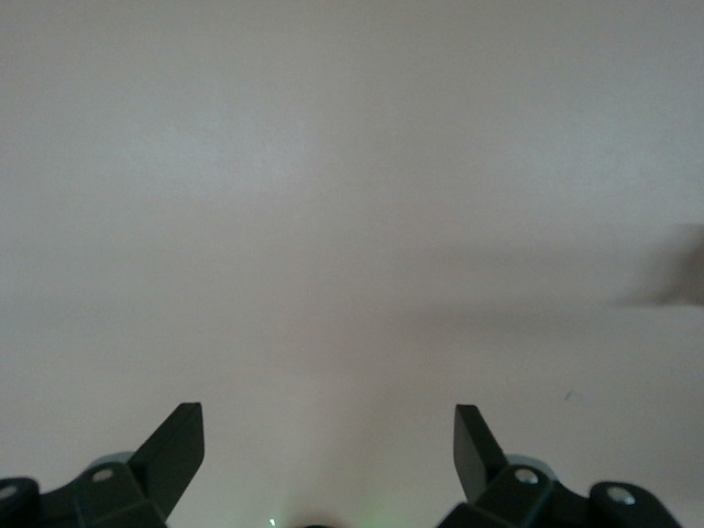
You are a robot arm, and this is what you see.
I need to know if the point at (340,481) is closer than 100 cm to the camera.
yes
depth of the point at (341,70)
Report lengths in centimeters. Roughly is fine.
58 cm
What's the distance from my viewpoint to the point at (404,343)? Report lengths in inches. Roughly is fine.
25 in
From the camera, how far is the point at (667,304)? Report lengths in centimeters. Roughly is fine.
62 cm
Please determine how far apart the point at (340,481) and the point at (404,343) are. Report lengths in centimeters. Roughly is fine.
25 cm
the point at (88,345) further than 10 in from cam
yes
